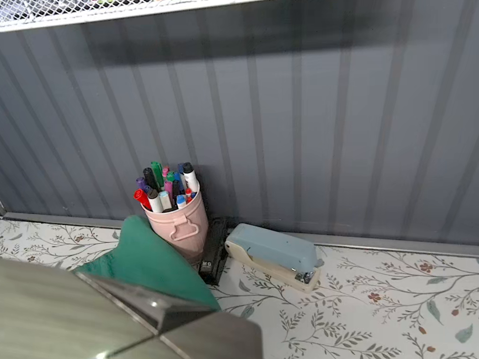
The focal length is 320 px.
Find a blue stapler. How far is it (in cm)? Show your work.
Location: (276, 253)
Endpoints: (230, 234), (317, 271)
Span in the image = sqrt((317 - 230)**2 + (271 - 234)**2) = 95 px
Real span ~ 14.5 cm
Distance = focal length * real span / span in the image = 320 * 14.5 / 95 = 48.8 cm
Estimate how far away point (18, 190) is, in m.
0.703
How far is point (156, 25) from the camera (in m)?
0.408
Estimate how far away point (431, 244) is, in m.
0.493
